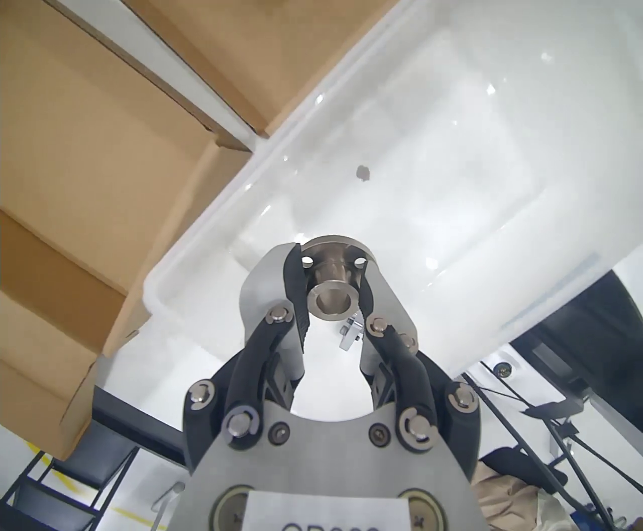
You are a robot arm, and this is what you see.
Q: Checking: how far is the white label at <326, 512> from the brushed silver palm plate at <326, 453>?
A: 0.4 in
Q: Figure out whether the spot at pixel <107, 276> or the white label at <326, 512> is nearer the camera.
A: the white label at <326, 512>
Q: is the spot at pixel <111, 144> closer than 16 in to the camera
A: yes
Q: Distance between the spot at pixel <390, 107> and the spot at pixel <107, 276> please
A: 12.4 in
Q: Estimate the camera's range to the brushed silver palm plate at <326, 453>.
A: 2.2 in
Q: Quick sanity check: the spot at pixel <390, 107> more than 13 in out from the camera?
A: no
Q: Where along the depth axis is the spot at pixel <205, 366>, counting from the camera?
A: 11.7 in
